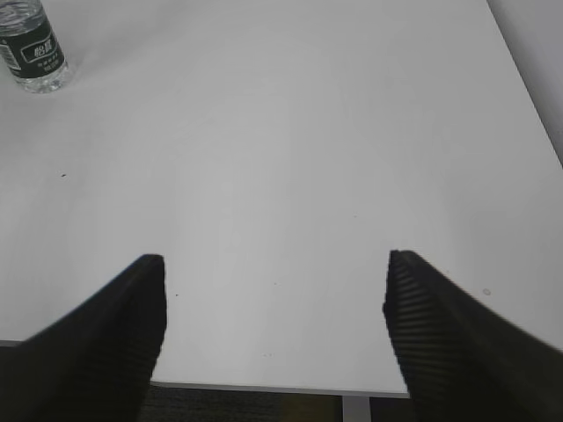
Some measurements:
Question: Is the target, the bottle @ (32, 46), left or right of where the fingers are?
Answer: Left.

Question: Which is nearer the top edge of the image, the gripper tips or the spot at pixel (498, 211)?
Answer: The spot at pixel (498, 211).

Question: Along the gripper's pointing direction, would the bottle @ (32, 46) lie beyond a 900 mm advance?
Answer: Nope.

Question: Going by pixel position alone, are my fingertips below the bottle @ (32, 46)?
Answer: Yep.

